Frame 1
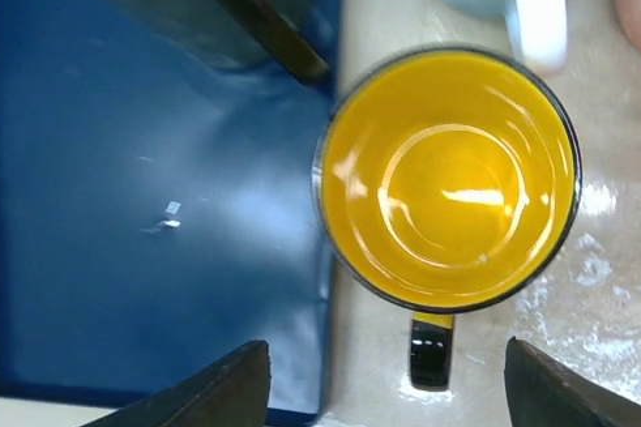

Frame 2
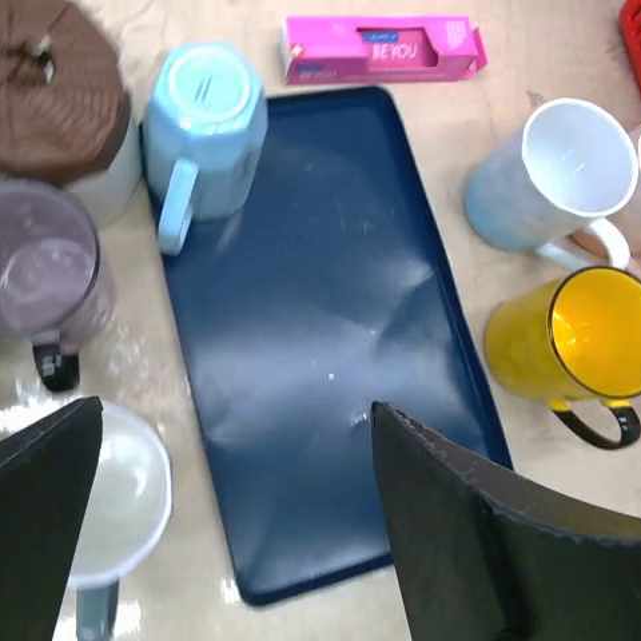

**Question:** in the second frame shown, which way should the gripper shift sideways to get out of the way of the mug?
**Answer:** left

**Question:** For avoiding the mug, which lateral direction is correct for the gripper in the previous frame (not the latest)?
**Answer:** left

